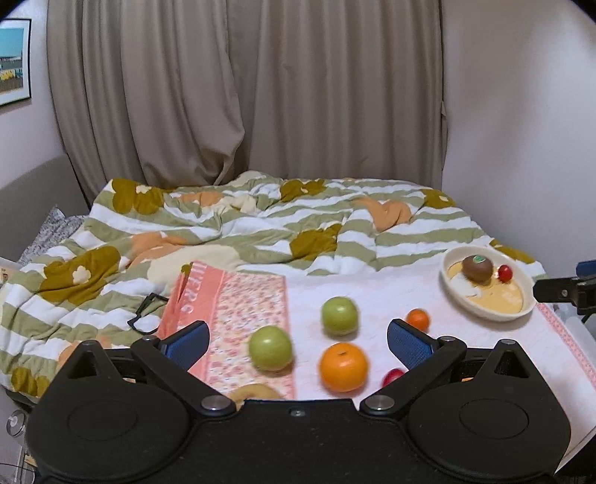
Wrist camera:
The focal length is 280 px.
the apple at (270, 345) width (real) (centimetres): 5
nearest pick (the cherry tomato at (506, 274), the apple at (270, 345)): apple
